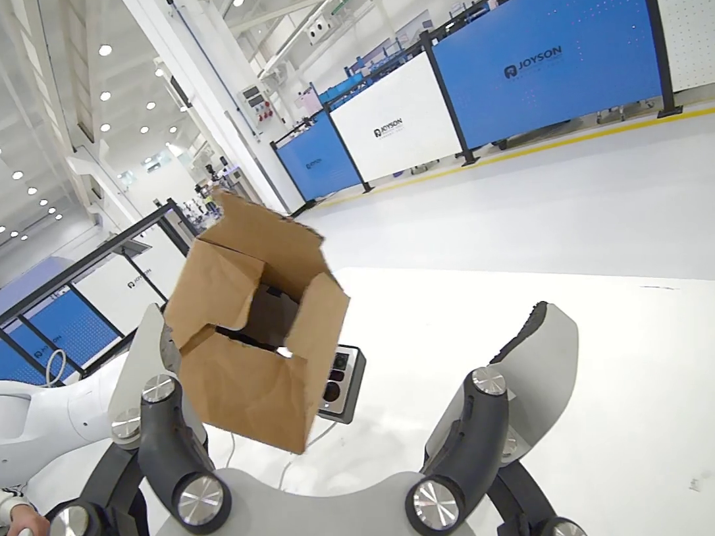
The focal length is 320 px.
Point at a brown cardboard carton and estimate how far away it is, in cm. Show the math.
Location: (240, 267)
Endpoints: (173, 293), (335, 347)
Size in the image = √((335 - 173)² + (347 - 293)²) = 171 px
True size ≈ 8.1 cm
Distance from the camera = focal length · true size / size in the image = 320 · 8.1 / 171 = 15.2 cm
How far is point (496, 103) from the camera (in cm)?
237.9
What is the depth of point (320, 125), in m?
3.652
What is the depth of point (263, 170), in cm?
398.5
